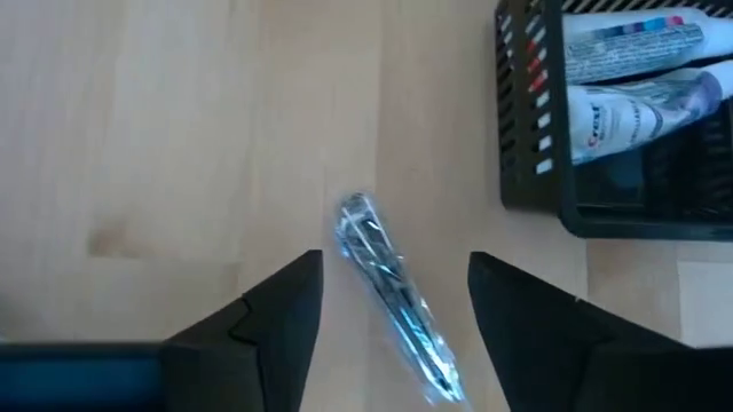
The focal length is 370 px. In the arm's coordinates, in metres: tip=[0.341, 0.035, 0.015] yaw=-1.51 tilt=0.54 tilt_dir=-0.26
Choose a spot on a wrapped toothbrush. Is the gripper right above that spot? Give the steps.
Wrapped toothbrush: pixel (389, 291)
Going straight down, the gripper lands at: (389, 266)
Gap right in the picture ≈ 0.001 m
Gap up in the picture ≈ -0.008 m
Picture right, in the arm's axes = (cos(yaw), sin(yaw)) = (cos(-1.51), sin(-1.51)) = (0.061, -0.998)
Picture up, in the arm's axes = (-sin(yaw), cos(yaw)) = (0.998, 0.061)
Move = gap right × picture right + gap up × picture up = 0.001 × (0.061, -0.998) + (-0.008) × (0.998, 0.061) = (-0.008, -0.001) m
Target = tip + move = (0.341, 0.035) + (-0.008, -0.001) = (0.333, 0.034) m
Length of the move = √((-0.008)² + (-0.001)²) = 0.008 m
Lined up (within 0.02 m)? 0.008 < 0.02, so yes
